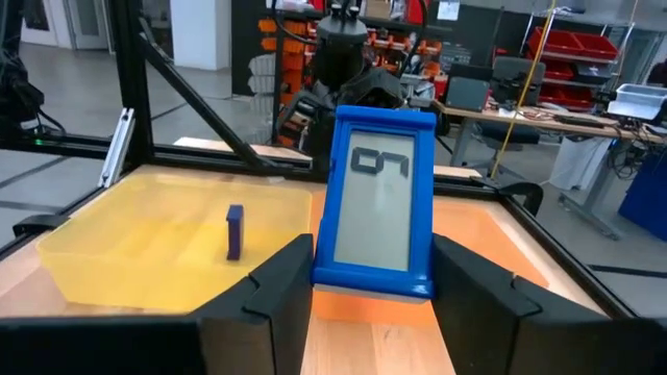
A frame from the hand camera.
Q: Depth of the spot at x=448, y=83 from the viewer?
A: 2.08 m.
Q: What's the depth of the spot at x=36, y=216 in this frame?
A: 0.45 m.
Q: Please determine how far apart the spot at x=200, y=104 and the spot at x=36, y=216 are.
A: 0.30 m.
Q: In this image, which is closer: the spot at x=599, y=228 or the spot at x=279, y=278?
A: The spot at x=279, y=278.
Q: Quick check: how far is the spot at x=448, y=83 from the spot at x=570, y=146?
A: 1.73 m.
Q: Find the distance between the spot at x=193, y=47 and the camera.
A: 4.79 m.
